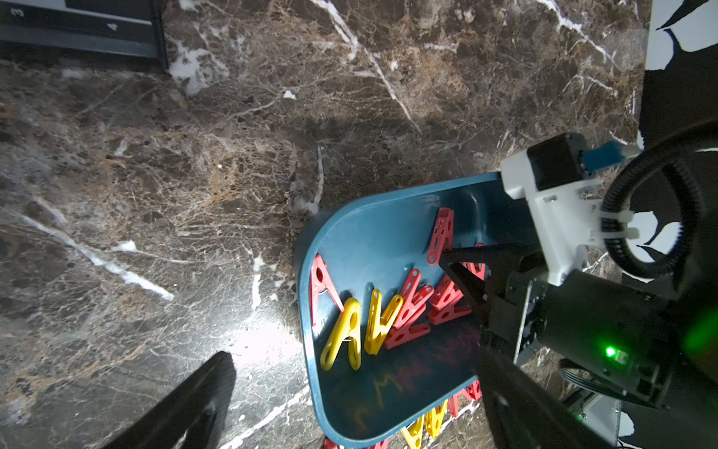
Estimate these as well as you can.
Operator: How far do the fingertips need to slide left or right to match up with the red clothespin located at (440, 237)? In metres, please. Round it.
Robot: 0.09 metres right or so.
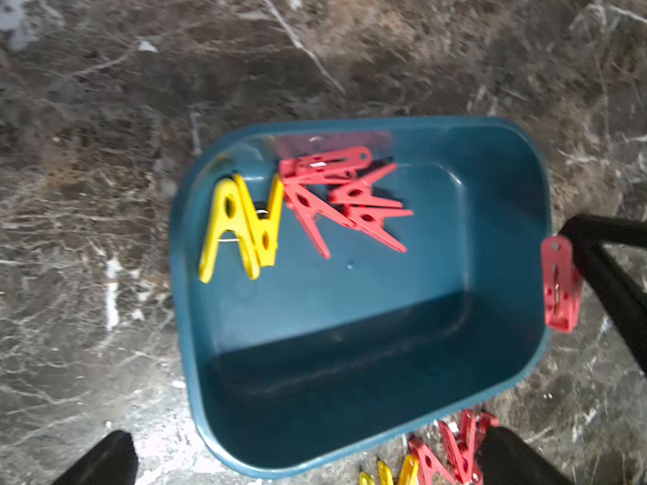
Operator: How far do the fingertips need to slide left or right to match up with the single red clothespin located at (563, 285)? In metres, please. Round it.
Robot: 0.14 metres right or so.
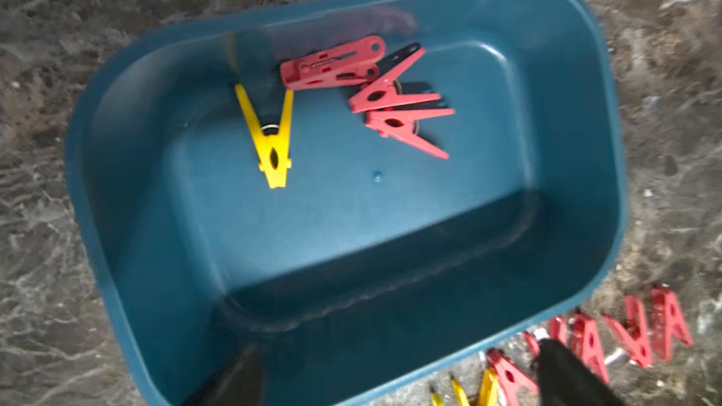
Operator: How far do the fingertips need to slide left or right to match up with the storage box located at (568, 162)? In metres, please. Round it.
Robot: 0.11 metres right or so.
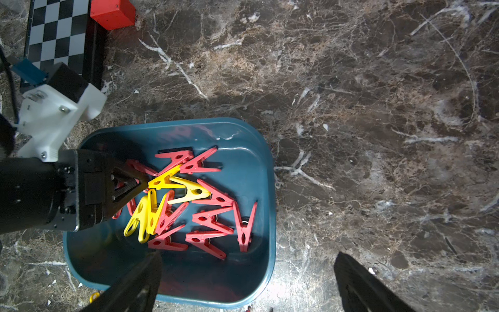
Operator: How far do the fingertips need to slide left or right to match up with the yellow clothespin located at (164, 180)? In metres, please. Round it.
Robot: 0.11 metres left or so.
